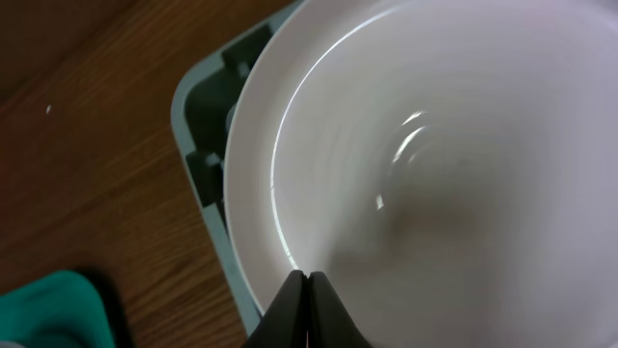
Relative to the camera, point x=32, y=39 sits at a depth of 342 millimetres.
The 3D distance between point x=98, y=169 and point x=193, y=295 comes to 160 millimetres.
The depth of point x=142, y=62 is 302 millimetres.
